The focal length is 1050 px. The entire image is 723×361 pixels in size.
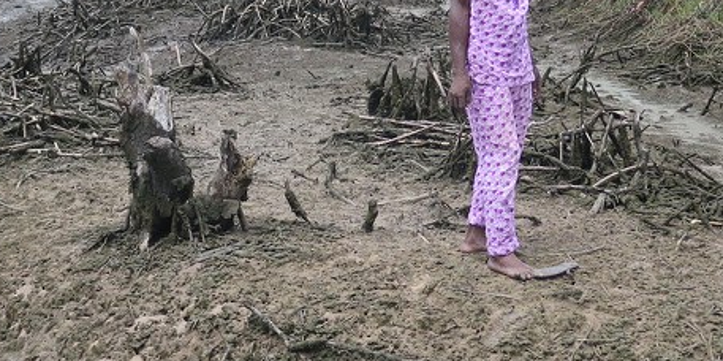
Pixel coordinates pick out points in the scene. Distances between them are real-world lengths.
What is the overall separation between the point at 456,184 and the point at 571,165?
25.7 inches

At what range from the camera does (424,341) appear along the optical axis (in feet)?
13.2

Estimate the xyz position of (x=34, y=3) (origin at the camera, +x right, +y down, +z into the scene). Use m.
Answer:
(-6.55, -3.52, 20.25)

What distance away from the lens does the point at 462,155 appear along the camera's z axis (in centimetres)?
631

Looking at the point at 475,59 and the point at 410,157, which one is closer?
the point at 475,59

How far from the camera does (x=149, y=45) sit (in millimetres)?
13344

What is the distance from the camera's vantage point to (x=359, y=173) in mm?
6626

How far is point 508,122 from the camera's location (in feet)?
14.1

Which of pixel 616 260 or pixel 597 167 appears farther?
pixel 597 167

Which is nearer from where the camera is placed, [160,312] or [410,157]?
[160,312]

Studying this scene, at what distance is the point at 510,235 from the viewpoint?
14.5ft

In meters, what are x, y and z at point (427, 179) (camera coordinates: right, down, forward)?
(0.39, -0.01, 6.36)

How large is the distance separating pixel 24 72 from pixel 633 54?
6.71 meters

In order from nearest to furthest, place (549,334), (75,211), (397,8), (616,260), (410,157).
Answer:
(549,334) < (616,260) < (75,211) < (410,157) < (397,8)

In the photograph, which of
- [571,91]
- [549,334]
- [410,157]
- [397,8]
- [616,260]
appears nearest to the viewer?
[549,334]

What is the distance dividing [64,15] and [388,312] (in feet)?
37.5

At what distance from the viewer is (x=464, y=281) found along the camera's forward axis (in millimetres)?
4365

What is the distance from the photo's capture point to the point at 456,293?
4.26 meters

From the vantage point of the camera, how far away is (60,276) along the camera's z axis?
4815mm

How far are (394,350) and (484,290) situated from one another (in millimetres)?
521

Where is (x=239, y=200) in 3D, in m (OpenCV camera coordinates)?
(-0.58, 0.09, 4.98)

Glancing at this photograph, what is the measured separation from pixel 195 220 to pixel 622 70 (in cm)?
757

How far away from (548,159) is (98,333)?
2918 mm
